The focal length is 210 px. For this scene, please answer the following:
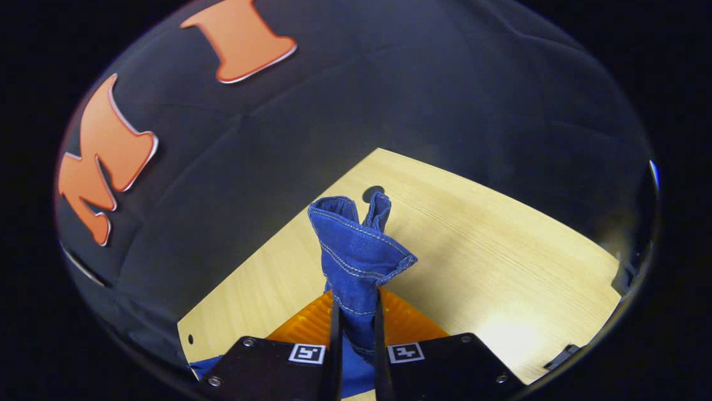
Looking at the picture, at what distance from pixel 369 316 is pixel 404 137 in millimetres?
533

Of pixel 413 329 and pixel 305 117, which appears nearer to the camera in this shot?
pixel 413 329

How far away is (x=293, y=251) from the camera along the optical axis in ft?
1.387

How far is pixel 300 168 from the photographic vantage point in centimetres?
43.1

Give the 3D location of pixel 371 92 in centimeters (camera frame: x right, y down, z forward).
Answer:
(3.7, -28.2, 40.2)

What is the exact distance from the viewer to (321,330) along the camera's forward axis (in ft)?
0.275

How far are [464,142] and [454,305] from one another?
517 millimetres

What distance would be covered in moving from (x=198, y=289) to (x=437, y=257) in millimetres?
646

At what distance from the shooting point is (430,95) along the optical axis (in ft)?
1.540

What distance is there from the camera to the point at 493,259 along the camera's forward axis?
227mm

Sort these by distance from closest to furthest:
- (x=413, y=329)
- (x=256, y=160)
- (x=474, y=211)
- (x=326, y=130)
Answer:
1. (x=413, y=329)
2. (x=474, y=211)
3. (x=256, y=160)
4. (x=326, y=130)

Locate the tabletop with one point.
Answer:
(373, 192)

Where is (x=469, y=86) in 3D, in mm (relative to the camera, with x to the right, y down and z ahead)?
(296, -339, 385)

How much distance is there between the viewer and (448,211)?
323 millimetres

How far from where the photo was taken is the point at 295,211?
0.500m

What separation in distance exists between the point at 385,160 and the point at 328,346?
487 millimetres

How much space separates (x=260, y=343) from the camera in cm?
6.0

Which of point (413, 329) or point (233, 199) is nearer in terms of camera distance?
point (413, 329)

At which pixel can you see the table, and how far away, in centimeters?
(502, 251), 22.6 centimeters
